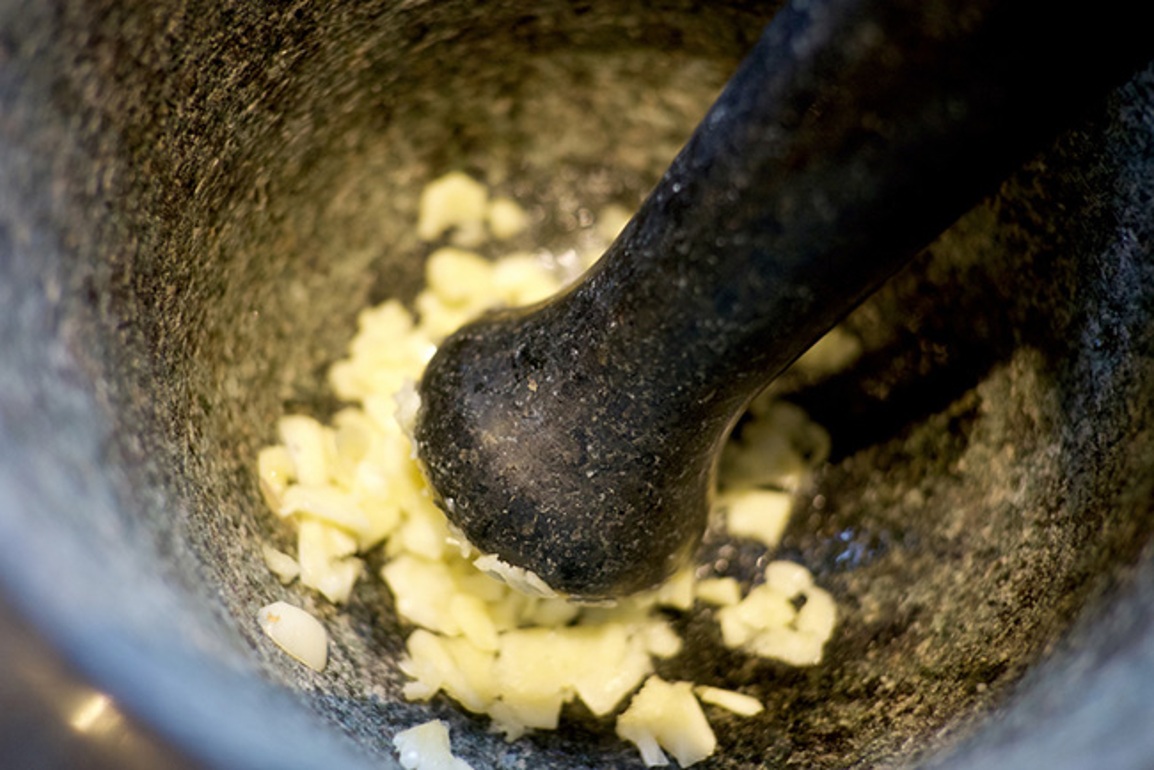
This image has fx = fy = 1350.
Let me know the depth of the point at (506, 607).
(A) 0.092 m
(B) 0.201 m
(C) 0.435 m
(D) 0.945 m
(B)
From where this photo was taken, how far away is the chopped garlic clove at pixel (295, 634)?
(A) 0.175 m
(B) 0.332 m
(A)
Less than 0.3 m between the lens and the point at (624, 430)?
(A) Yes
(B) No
(A)
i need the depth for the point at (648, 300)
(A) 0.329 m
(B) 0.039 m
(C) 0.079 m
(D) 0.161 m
(D)
